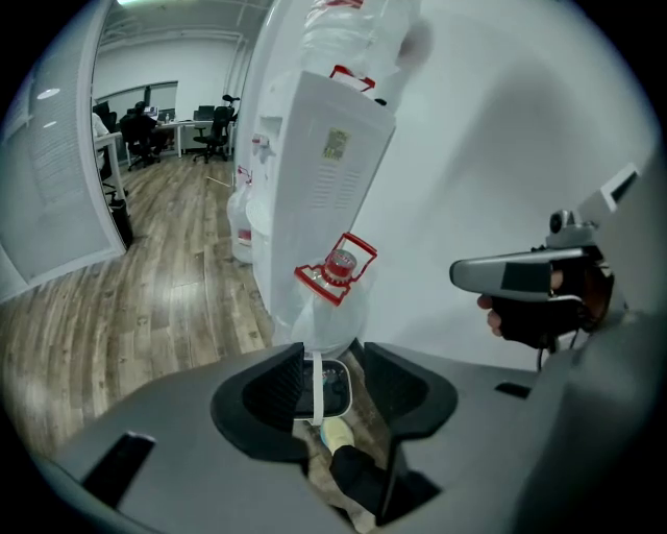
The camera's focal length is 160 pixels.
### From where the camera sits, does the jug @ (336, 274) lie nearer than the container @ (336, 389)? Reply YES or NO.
YES

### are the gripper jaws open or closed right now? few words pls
open, with a gap between

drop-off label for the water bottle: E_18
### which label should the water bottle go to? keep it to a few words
E_18

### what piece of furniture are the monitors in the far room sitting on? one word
desk

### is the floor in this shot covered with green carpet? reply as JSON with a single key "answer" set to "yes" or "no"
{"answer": "no"}

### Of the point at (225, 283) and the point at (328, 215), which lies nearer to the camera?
The point at (328, 215)

